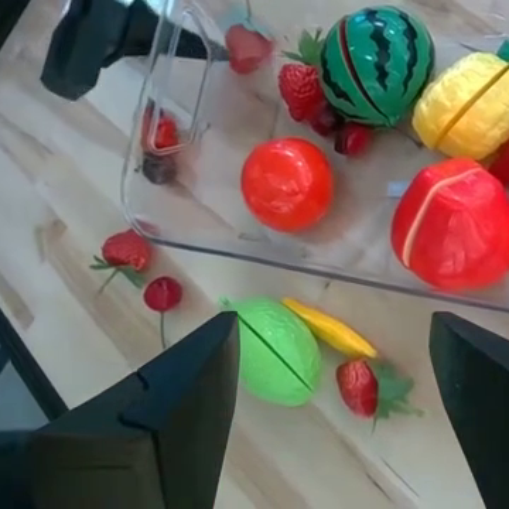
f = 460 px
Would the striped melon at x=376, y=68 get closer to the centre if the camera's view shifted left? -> No
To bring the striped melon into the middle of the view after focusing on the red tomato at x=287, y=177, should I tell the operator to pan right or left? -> Right
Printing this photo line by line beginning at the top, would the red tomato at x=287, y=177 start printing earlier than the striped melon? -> No
